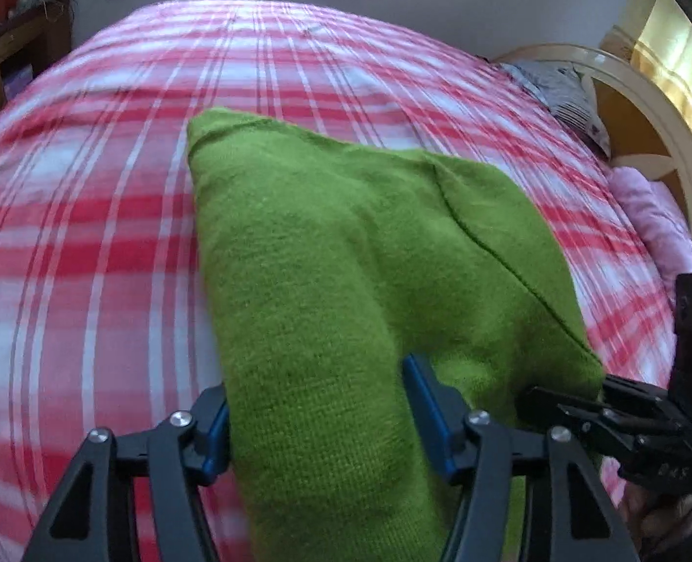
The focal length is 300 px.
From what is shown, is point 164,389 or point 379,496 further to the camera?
point 164,389

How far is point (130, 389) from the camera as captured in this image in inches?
4.03

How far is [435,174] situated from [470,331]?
0.287ft

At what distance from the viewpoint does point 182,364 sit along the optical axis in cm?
11.9

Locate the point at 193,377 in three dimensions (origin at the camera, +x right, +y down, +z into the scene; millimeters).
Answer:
(-68, 44, 118)

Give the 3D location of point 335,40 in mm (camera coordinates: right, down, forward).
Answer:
(-13, -491, 464)

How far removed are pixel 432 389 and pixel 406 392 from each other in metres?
0.012

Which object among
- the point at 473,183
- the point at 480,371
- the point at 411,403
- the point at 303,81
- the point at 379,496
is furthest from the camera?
the point at 303,81

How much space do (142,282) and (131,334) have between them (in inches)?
1.19

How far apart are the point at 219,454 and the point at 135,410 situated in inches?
2.66

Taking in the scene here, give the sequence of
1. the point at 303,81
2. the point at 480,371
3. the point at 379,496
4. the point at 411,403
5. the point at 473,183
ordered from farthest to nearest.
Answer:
the point at 303,81 → the point at 473,183 → the point at 480,371 → the point at 411,403 → the point at 379,496

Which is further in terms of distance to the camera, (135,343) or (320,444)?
(135,343)

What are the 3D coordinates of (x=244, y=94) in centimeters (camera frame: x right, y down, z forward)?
(-10.2, -19.4, 25.3)

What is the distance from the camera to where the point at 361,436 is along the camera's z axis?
0.072 metres

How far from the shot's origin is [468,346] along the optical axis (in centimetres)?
11.4

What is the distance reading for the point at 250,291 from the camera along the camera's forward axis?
0.083 meters

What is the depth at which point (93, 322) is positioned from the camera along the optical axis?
0.109 m

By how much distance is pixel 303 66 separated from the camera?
33.3cm

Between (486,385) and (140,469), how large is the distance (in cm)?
12.8

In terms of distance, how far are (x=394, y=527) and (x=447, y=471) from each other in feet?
0.088

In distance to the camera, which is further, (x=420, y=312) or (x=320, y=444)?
(x=420, y=312)

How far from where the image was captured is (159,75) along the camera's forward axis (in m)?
0.242

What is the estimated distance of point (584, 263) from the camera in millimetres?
293
